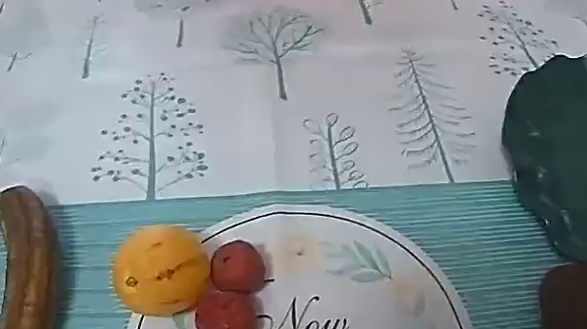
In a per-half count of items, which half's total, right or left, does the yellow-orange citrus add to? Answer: Left.
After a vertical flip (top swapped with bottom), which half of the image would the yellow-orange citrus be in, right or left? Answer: Left.
